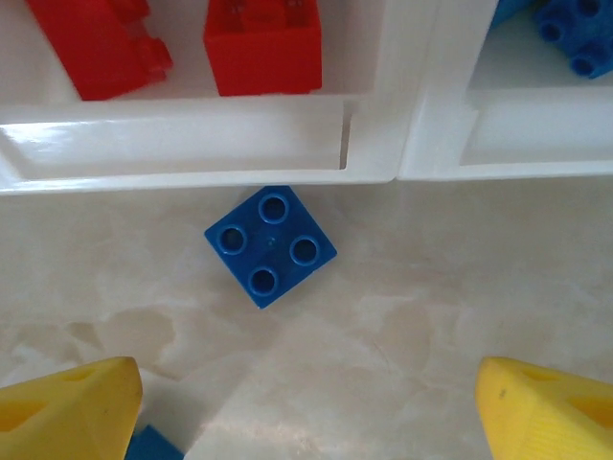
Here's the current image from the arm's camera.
The blue four-stud brick near (270, 245) lies at roughly 0.12 meters from the camera.
The straight-line distance between the point at (77, 210) and the blue four-stud brick near (270, 245) is 0.08 meters.
Of the point at (268, 191) and the point at (223, 127), the camera is farther from the point at (268, 191).
From where the picture was taken, the point at (368, 163) is about 0.10 meters away.
The point at (77, 210) appears at a camera distance of 0.14 meters.
The range from the camera to the point at (293, 23) is 0.10 meters.
